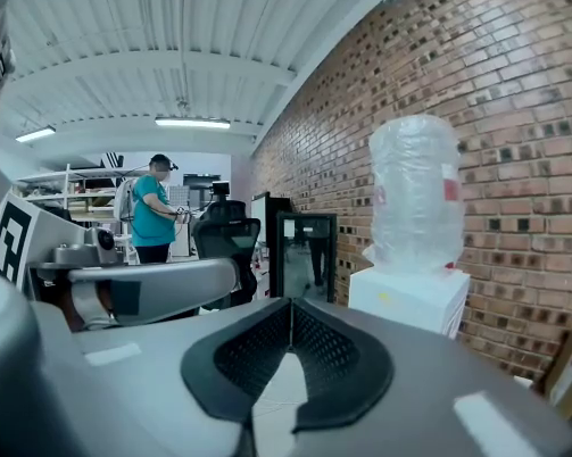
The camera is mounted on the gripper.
> Check whether the distance from the camera to point column 167, row 208 is below 2 feet. Answer yes or no.
No
> distance from camera to point column 254, row 176? Roughly is fine. Tell me briefly.
About 11 feet from the camera.
> Estimate how far from the lens point column 208, row 101 is. Roughly is fine. Tell me briefly.
7 feet.
> distance camera point column 266, row 194
Roughly is fine. Answer in a sentence.
The depth is 4 feet.
> Estimate the camera's range to point column 354, row 179. Roughly is fine. Tell me briefly.
3 feet or so.
> How distant is point column 208, row 101 from point column 167, row 208? Roughly is fine. Tell me briefly.
Estimated: 7 feet.
> Give an estimate of the distance between point column 166, row 297 and point column 266, row 194. Roughly is fine. Answer in a sentence.
I get 4 feet.
> Guess how far point column 359, row 214 is from the lens. Roughly is fine. Tell me briefly.
Approximately 3 feet.
